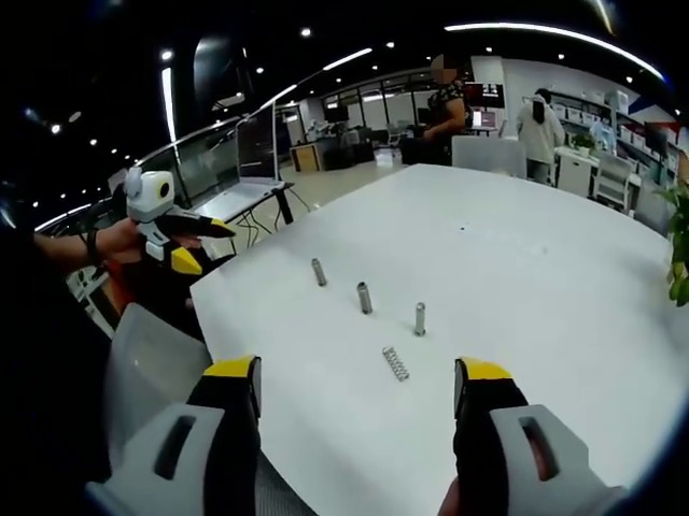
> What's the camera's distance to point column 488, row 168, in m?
The depth is 1.023 metres.
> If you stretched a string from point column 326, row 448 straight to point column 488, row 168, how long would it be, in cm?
Around 135.3 centimetres.
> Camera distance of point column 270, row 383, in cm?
27.3 centimetres, roughly.
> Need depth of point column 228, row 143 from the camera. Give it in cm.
Estimated at 468.2 centimetres.
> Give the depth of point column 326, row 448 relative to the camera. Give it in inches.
About 7.5 inches.
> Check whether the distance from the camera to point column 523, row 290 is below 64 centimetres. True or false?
True
